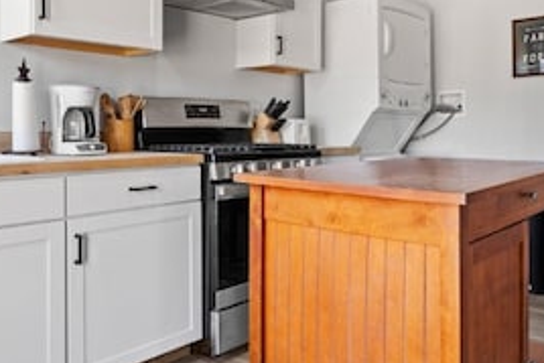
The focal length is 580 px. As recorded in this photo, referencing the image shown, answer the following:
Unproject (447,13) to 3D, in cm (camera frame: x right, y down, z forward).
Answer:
(127, -121, 400)

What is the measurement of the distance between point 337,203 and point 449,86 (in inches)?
123

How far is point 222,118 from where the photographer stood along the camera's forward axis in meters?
3.49

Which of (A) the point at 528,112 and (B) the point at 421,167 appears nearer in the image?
(B) the point at 421,167

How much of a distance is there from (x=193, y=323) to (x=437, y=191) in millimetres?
1790

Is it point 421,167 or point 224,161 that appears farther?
point 224,161

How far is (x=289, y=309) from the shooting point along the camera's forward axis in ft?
4.46

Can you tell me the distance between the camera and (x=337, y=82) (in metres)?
3.82

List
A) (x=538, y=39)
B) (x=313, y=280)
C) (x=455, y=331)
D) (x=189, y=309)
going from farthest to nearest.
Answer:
(x=538, y=39), (x=189, y=309), (x=313, y=280), (x=455, y=331)

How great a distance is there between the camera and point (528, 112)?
3.65 m

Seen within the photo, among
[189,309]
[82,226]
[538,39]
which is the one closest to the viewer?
[82,226]

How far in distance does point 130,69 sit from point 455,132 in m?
2.29

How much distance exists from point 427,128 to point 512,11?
100cm

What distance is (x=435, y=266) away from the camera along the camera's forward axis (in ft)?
3.53

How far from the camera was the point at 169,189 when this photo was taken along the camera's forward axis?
97.7 inches

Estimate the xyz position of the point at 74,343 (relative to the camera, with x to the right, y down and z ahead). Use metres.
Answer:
(-0.71, 0.59, 2.19)

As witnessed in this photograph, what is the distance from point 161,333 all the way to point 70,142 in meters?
0.91

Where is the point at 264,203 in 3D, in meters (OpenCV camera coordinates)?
(-0.01, 0.05, 1.39)

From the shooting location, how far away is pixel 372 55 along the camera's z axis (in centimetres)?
361

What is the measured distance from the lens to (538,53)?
356 centimetres

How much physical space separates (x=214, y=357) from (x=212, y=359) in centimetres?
1

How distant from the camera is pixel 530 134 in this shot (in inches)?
144

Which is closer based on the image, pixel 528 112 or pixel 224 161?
pixel 224 161
